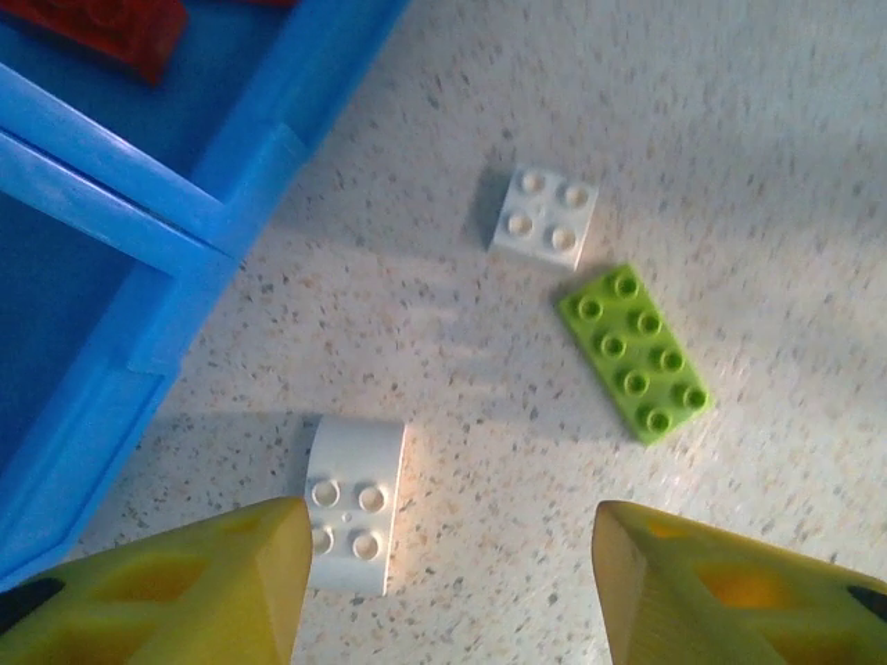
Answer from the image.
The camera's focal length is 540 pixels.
If I nudge the lime green brick at (624, 335) closer to the red lego at (136, 33), which way does it travel in the photo, left or right?
left

Dragging the lime green brick at (624, 335) to the right in the image: toward the centre or away from the centre?
away from the centre

Scanning the photo from top to bottom, which of the red lego at (136, 33) or the lime green brick at (624, 335) would you reach last?
the lime green brick

Turn this picture upside down. Is the white lego at (355, 453) then on the left or right of the red lego at (136, 33)?
left

Suppose a toy car drives from the blue bin at (140, 190) straight to the photo's left side. Does it have to cross the middle of the photo?
no

Taking image rows numbered from the top, is the row of the red lego at (136, 33) minus the row of the white lego at (355, 453) negative or positive?
negative

